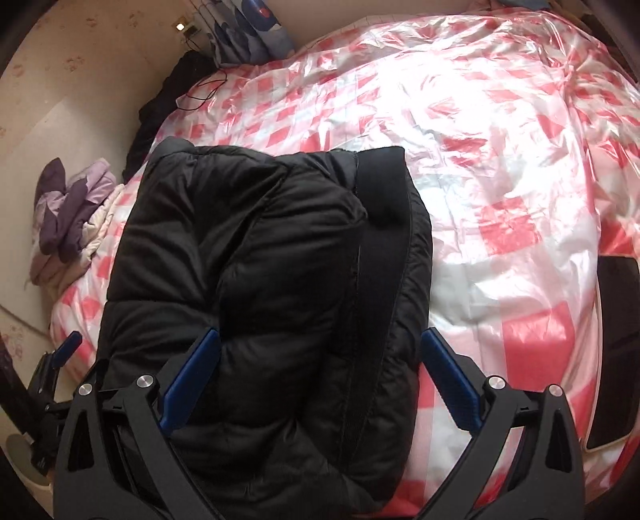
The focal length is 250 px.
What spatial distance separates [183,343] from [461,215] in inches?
9.81

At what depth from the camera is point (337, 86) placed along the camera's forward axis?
0.422 metres

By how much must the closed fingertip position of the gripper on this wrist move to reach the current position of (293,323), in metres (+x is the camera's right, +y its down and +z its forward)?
(-0.014, -0.001, 0.006)

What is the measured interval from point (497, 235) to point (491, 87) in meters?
0.267

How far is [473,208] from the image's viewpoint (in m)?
0.198

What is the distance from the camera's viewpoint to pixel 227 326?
136mm

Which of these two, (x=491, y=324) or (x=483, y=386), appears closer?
(x=483, y=386)

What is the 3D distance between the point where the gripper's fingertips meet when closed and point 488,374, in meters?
0.137

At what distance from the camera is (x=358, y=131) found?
12.44 inches

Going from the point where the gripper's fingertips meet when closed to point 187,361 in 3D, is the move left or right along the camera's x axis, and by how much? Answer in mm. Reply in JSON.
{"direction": "left", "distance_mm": 49}

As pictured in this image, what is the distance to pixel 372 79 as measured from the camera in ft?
1.223

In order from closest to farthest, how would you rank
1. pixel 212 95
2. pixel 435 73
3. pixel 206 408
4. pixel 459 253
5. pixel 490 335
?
1. pixel 206 408
2. pixel 490 335
3. pixel 459 253
4. pixel 435 73
5. pixel 212 95

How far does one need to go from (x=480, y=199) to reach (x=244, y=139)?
1.688ft

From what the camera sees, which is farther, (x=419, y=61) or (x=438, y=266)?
(x=419, y=61)

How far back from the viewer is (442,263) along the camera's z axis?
0.634 feet

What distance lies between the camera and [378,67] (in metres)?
0.385

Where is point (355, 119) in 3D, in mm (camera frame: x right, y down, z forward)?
(61, -217, 333)

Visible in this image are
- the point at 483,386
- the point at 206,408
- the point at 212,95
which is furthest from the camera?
the point at 212,95

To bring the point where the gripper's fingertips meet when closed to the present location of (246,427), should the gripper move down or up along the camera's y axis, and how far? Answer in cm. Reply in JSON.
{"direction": "down", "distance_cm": 6.2}

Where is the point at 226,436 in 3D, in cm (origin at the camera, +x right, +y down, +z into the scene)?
(-5.3, 10.5, 11.2)

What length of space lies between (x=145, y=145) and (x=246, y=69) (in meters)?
0.523

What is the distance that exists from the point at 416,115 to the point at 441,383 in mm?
333

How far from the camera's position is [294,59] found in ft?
2.033

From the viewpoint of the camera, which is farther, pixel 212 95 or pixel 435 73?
pixel 212 95

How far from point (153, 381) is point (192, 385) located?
0.065 ft

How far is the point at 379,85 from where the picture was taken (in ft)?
1.150

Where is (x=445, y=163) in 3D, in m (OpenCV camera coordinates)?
(0.143, -0.107, 0.231)
